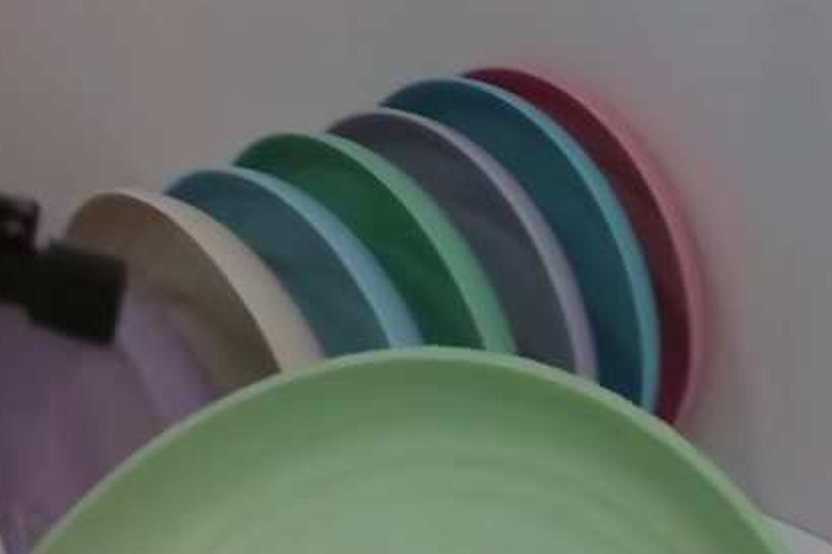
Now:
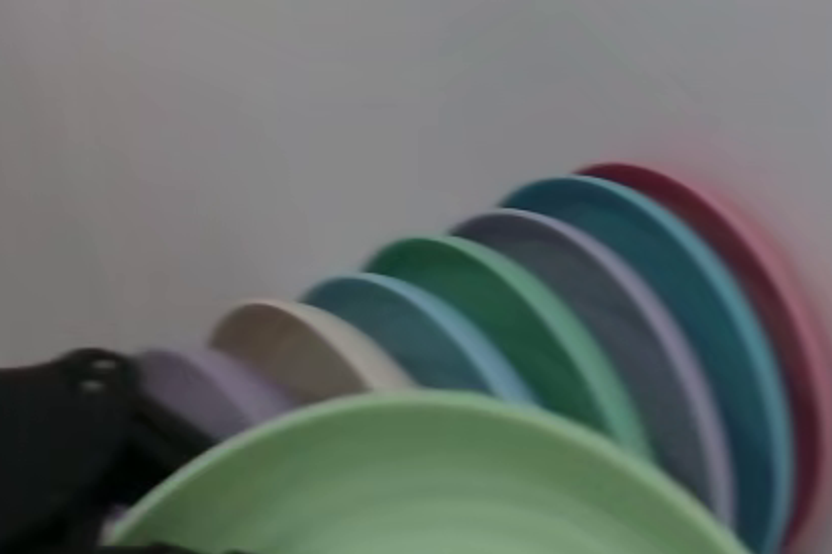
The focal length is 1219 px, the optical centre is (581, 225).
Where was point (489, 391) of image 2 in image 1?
[356, 293]
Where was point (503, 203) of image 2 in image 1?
[384, 102]
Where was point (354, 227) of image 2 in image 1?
[234, 125]
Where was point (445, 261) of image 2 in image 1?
[318, 158]
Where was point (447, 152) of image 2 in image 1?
[329, 51]
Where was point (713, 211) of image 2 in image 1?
[591, 117]
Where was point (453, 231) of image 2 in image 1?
[329, 129]
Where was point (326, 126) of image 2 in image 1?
[205, 19]
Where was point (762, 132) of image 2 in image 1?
[640, 39]
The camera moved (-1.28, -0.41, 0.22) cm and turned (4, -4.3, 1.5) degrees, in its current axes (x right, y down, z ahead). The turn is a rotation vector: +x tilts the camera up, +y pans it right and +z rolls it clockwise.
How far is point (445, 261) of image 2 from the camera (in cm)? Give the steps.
Match in image 1: (318, 158)
Lens distortion: small
Corrected for the turn = (318, 158) rotated by (-4, 4.3, -1.5) degrees = (412, 249)
Disparity in x = 412 - 445 = -33 px
Pixels from centre = 412 - 581 = -169 px
Depth = (focal length * move right - pixels from centre * move ahead) / disparity = (1219 * (-1.28) - (-169) * 0.22) / (-33) = (-1560.32 - (-37.18)) / (-33) = -1523.14 / (-33) = 46.2 cm
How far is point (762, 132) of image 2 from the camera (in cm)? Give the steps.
Match in image 1: (640, 39)
Lens distortion: small
Corrected for the turn = (640, 39) rotated by (-4, 4.3, -1.5) degrees = (728, 122)
Disparity in x = 728 - 762 = -34 px
Pixels from centre = 728 - 581 = 147 px
Depth = (focal length * move right - pixels from centre * move ahead) / disparity = (1219 * (-1.28) - 147 * 0.22) / (-34) = (-1560.32 - 32.34) / (-34) = -1592.66 / (-34) = 46.8 cm
